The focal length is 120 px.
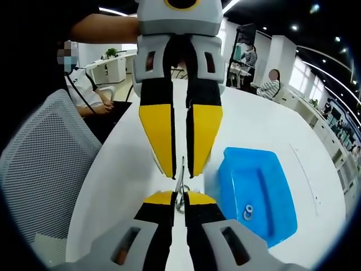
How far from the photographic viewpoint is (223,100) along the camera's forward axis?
45.9 centimetres

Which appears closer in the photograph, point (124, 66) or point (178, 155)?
point (178, 155)

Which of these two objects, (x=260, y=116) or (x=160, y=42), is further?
(x=260, y=116)

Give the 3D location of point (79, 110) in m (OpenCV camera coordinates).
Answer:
(-0.628, -0.173, 0.527)

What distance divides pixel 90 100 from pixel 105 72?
3.081 m

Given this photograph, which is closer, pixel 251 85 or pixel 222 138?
pixel 222 138

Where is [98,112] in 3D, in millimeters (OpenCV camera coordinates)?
(-531, -165, 622)

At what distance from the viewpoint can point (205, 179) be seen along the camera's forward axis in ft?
0.645

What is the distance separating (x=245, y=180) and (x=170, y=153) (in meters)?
0.195

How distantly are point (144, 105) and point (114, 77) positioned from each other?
3.523 metres

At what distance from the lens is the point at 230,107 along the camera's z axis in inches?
16.69

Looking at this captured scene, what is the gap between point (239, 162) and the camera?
19.9 centimetres

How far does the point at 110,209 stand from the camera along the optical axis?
0.443 feet

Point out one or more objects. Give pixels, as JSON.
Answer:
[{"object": "metal tweezers", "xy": [181, 175]}]

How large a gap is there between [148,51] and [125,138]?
20.8cm

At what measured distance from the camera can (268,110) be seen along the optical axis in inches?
18.90

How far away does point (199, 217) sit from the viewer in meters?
0.065

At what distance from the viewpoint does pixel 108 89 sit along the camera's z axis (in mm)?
840
